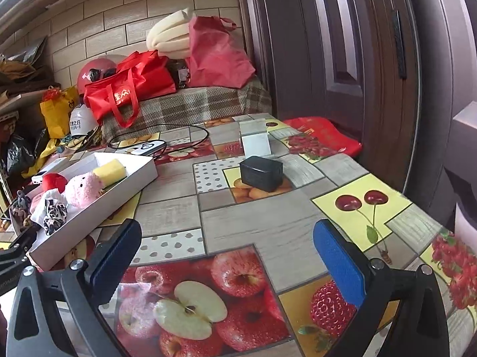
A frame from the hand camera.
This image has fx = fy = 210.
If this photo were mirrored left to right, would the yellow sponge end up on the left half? No
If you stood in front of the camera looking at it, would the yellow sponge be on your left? No
